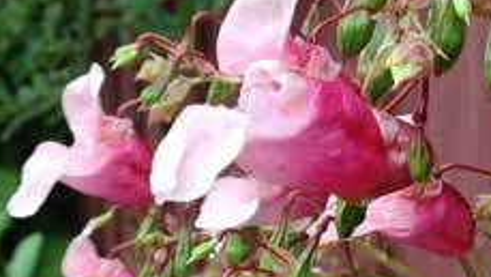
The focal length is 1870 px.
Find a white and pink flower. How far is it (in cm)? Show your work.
Position in the image: (86, 155)
Edges: (11, 215), (129, 121)
Apparent span = √((129 − 11)² + (215 − 121)²) = 151 px
Real span ≈ 2.7 cm
Depth = focal length × real span ÷ apparent span = 1870 × 2.7 ÷ 151 = 33.4 cm
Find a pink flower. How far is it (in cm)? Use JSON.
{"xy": [273, 119], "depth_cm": 27.6}
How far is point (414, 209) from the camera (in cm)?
30.7
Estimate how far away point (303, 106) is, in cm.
27.7
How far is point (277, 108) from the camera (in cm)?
27.7
